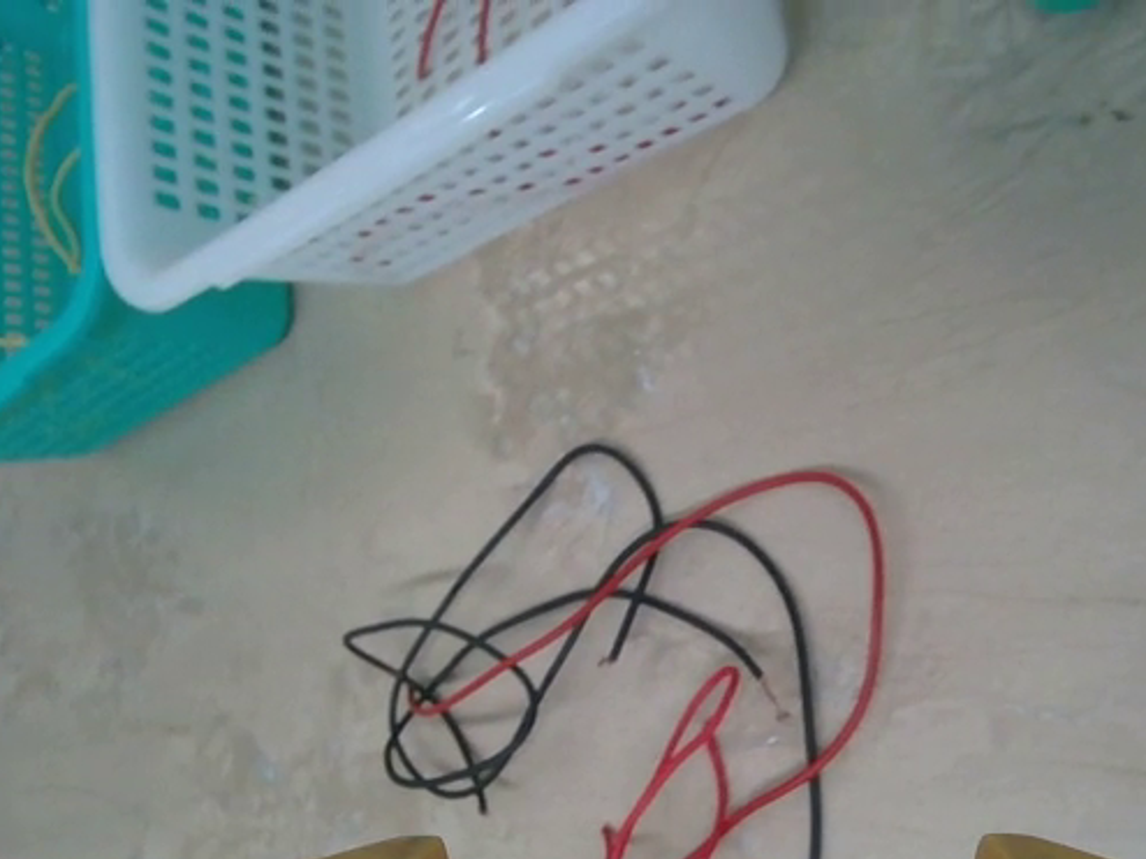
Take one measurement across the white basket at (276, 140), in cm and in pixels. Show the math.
Real size ≈ 20.0 cm
Edges: (96, 155), (651, 155)
Size in the image = 651 − 96 = 555 px
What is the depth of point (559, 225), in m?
0.352
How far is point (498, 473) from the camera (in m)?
0.358
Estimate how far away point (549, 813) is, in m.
0.333
